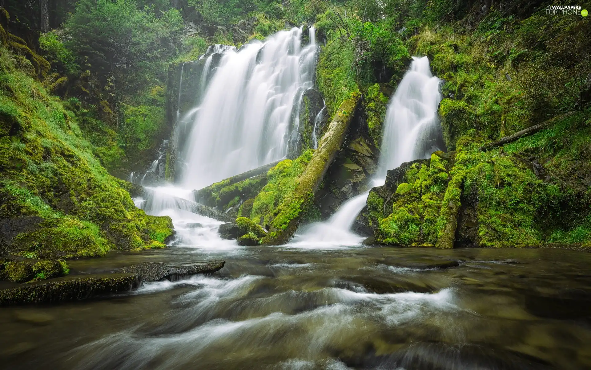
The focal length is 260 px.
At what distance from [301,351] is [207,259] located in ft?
14.4

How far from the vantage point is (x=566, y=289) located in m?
3.27

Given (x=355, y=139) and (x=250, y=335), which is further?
(x=355, y=139)

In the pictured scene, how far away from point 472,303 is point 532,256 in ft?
9.42

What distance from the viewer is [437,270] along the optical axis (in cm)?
446

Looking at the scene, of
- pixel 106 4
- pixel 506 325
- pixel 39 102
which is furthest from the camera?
pixel 106 4

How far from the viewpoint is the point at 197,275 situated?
4.55 m

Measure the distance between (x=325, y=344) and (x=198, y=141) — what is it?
68.9ft

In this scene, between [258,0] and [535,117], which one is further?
[258,0]

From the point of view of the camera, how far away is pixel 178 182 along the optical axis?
20.0 m

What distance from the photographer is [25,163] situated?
5918 millimetres

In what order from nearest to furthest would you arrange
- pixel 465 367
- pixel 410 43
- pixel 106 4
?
1. pixel 465 367
2. pixel 410 43
3. pixel 106 4

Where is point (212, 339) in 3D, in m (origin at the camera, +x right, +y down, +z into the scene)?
(-0.89, 1.65, 2.78)

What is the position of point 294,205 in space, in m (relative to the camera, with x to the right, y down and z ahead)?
(-0.04, 0.65, 8.42)

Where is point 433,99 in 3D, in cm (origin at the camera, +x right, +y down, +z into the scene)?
(618, -383, 1165)

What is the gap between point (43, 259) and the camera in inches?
165

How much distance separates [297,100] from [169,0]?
28.1 meters

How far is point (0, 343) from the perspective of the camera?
2258 millimetres

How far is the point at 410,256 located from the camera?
5.48 meters

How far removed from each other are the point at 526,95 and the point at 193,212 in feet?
43.0

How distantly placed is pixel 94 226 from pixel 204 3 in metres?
34.2

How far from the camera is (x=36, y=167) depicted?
6.11 meters

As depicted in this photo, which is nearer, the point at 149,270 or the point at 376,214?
the point at 149,270
